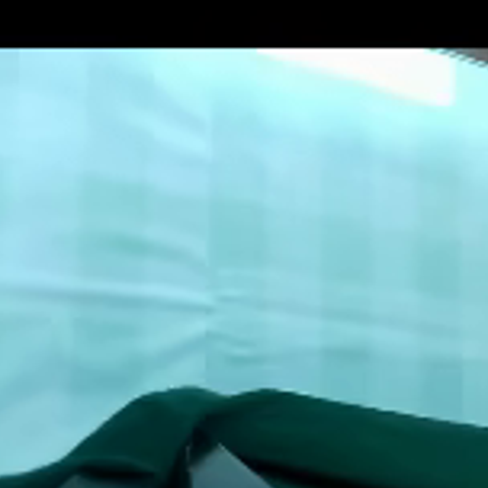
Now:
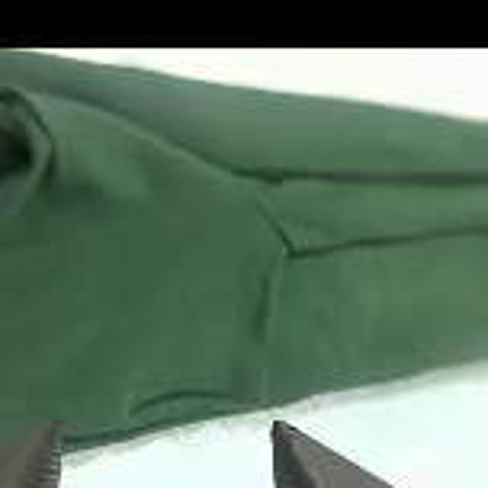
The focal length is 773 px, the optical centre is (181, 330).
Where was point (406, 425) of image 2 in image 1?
out of view
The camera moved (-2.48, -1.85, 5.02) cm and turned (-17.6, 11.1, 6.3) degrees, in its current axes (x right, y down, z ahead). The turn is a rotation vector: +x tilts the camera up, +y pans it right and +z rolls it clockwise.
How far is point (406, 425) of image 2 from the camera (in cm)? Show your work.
Match in image 1: out of view, so can't triangulate
Depth by eye ≈ 52.6 cm
